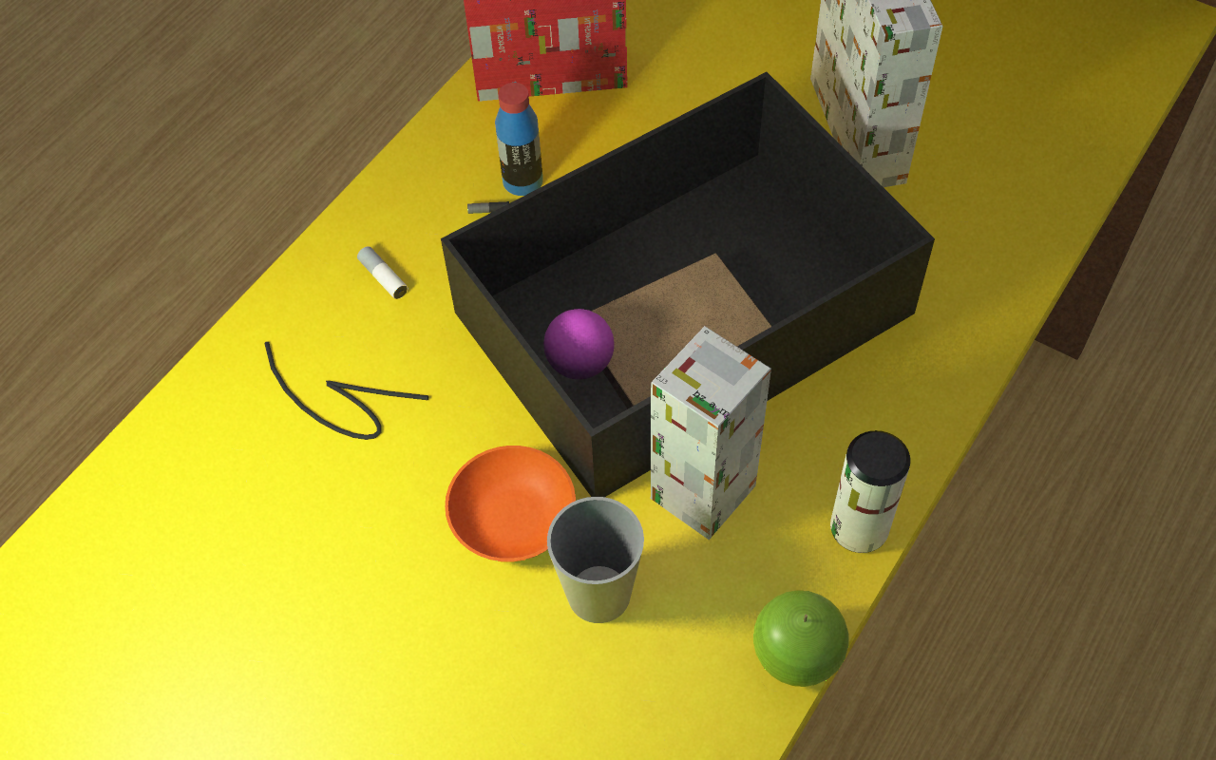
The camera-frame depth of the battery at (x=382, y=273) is 1.5m.
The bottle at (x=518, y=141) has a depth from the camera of 1.5m.
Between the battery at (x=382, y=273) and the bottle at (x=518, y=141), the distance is 0.2m.
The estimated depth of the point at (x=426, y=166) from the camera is 1.6m.
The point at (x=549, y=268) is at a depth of 1.5m.
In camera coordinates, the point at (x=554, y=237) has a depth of 1.4m.
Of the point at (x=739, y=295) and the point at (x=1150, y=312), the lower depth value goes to the point at (x=739, y=295).
